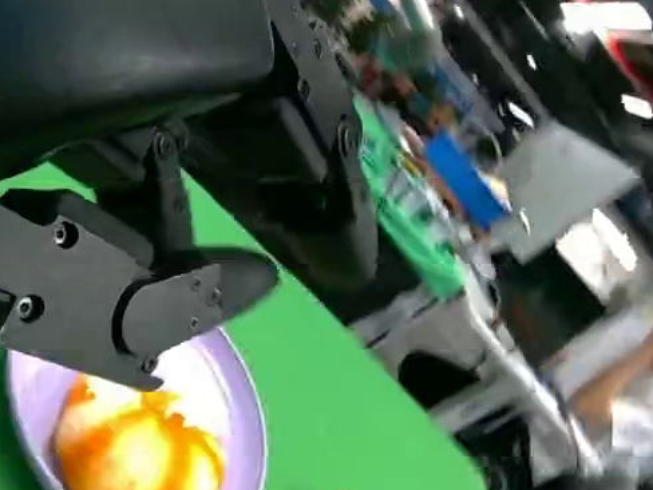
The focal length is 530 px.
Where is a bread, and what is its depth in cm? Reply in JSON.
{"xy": [141, 469], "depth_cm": 27.0}
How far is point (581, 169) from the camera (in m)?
1.39
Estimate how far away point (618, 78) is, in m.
5.12
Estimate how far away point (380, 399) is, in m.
0.64
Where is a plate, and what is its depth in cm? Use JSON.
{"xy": [204, 368], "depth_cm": 40.8}
